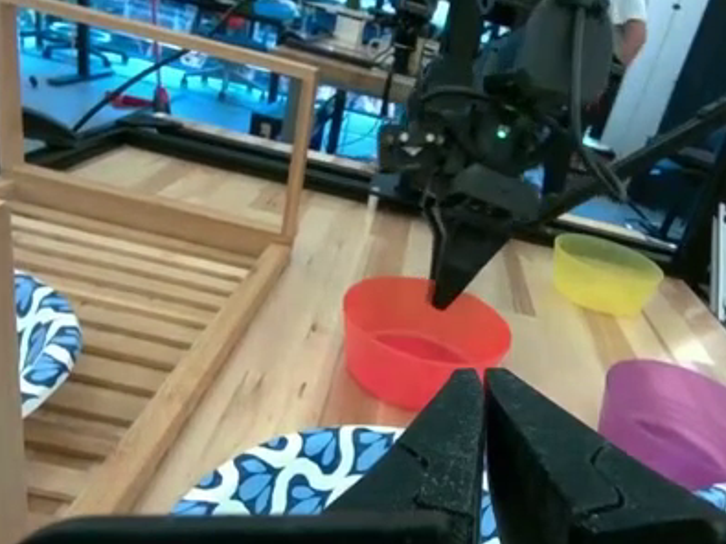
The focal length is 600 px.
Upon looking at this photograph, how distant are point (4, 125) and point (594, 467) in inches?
23.01

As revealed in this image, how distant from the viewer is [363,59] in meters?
2.327

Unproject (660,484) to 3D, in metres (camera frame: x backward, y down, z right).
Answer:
(-0.060, 0.023, 0.032)

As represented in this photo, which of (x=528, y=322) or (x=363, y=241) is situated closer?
(x=528, y=322)

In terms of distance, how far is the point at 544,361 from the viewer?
48.7 centimetres

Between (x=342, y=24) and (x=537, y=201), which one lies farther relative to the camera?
(x=342, y=24)

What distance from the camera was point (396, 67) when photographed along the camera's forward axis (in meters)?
2.134

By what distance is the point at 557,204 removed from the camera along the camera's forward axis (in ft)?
2.443

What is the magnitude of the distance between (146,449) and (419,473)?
25.9 centimetres

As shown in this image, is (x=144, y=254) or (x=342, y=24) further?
(x=342, y=24)

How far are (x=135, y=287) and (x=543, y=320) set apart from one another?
358mm

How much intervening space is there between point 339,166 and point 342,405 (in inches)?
20.31

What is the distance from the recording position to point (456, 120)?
0.417 m

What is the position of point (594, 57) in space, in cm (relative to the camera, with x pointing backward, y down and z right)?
(-35.9, -13.3, 14.4)

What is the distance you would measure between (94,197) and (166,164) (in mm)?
193

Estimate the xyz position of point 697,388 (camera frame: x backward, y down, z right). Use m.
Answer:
(-0.401, 0.084, 0.241)

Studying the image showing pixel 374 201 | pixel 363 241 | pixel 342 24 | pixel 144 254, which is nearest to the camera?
pixel 144 254

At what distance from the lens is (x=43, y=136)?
662mm

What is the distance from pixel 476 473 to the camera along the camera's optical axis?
0.218 feet

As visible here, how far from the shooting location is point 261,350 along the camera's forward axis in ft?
1.379

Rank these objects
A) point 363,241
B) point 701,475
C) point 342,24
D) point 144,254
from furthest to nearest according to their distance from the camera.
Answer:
point 342,24 > point 363,241 > point 144,254 > point 701,475

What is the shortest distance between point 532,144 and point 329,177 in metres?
0.407

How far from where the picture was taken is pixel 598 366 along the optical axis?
1.625 feet
